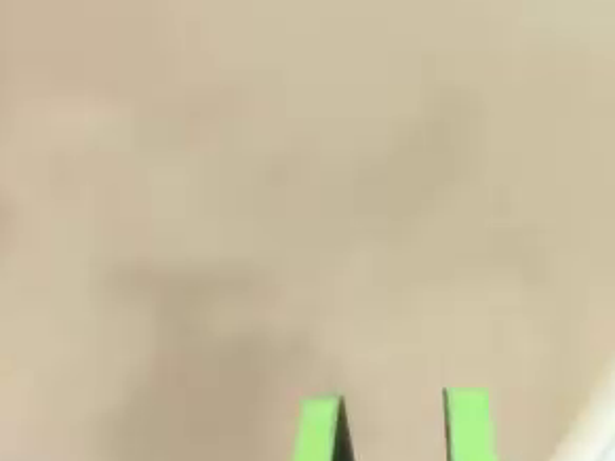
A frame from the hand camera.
Q: Based on this photo, what's the distance between the point at [43, 318] and the point at [207, 241]?
A. 16 cm
B. 10 cm
A: B
Q: What is the depth value of the point at [504, 74]?
A. 70 cm
B. 109 cm
C. 45 cm
D. 169 cm
A: C
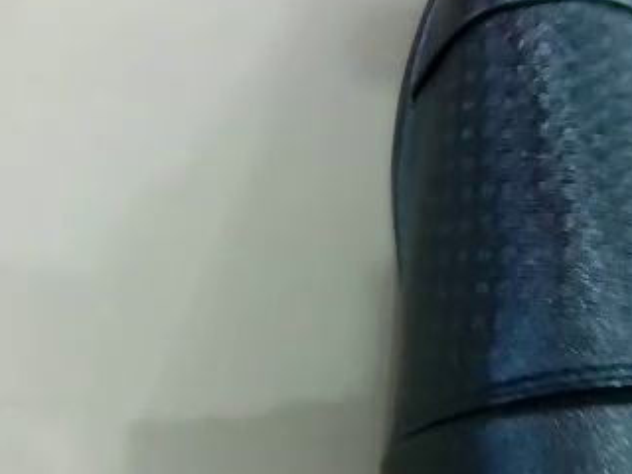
Q: Based on this photo, what's the distance between the point at [409, 265] and the point at [374, 263]?
A. 2 cm
B. 4 cm
A: B
Q: What is the depth value of the point at [101, 224]?
A. 82 cm
B. 18 cm
C. 178 cm
D. 38 cm
A: B
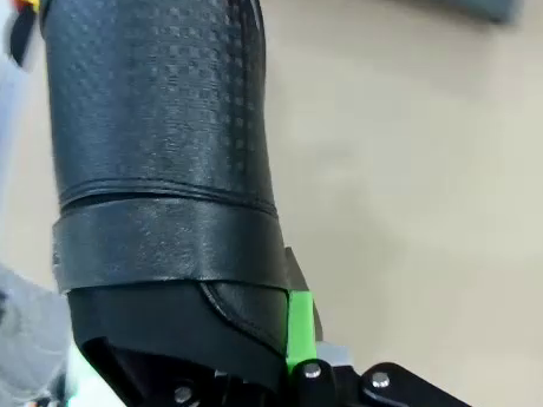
Q: Based on this photo, what's the distance between the point at [400, 316] and the point at [286, 64]?
A. 47 cm
B. 28 cm
A: B
Q: What is the depth value of the point at [400, 316]?
A. 41 cm
B. 27 cm
A: A
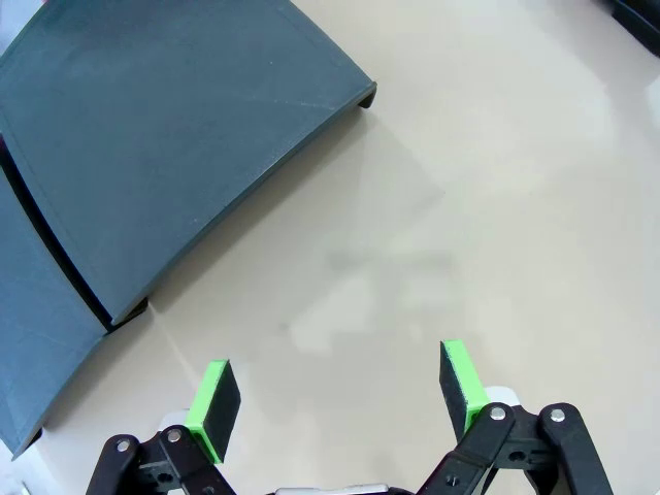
Q: Based on this photo, what's the distance between the point at [332, 290] and the point at [77, 422]?
A. 50 cm
B. 28 cm
A: B
Q: What is the depth value of the point at [248, 24]?
A. 84 cm
B. 9 cm
C. 40 cm
D. 19 cm
A: D
